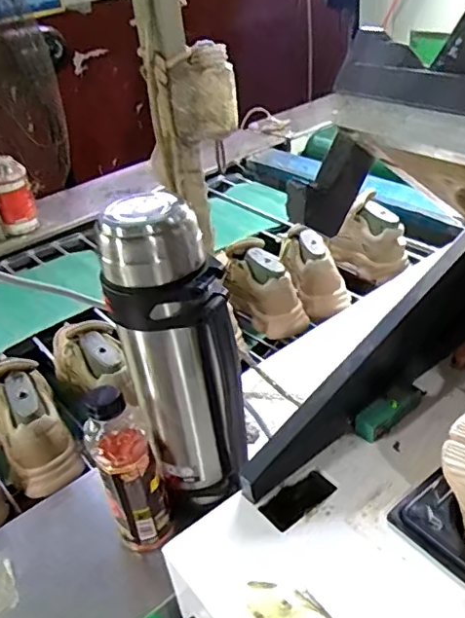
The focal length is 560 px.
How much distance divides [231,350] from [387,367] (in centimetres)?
18.1

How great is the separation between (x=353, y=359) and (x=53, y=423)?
1.429ft

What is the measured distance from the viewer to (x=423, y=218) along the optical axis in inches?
54.55

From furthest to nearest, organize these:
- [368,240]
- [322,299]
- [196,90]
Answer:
[368,240] → [322,299] → [196,90]

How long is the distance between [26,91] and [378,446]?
1.482 metres

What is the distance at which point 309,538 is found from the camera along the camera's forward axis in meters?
0.512

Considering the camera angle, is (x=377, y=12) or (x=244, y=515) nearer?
(x=244, y=515)

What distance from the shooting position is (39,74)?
161.8 cm

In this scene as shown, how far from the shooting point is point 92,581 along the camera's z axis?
670 mm

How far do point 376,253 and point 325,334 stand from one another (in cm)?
25.3

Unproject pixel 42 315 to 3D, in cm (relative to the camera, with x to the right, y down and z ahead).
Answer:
(-38.0, 1.4, 113.2)

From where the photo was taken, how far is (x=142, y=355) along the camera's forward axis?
61.4 cm

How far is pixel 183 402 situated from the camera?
0.649m

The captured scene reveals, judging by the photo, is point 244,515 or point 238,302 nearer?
point 244,515

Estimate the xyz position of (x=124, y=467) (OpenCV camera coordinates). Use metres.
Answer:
(-0.119, 0.175, 0.614)

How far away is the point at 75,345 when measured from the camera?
892 millimetres

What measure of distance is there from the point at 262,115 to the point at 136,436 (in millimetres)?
1490

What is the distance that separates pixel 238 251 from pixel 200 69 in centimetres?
49.2

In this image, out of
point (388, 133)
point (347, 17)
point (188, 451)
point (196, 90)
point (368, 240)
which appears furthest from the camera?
point (347, 17)

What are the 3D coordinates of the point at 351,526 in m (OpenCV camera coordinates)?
(0.112, 0.205, 0.519)

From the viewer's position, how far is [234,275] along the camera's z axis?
1089mm

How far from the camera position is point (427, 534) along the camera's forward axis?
19.41 inches

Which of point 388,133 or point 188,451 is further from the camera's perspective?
point 188,451
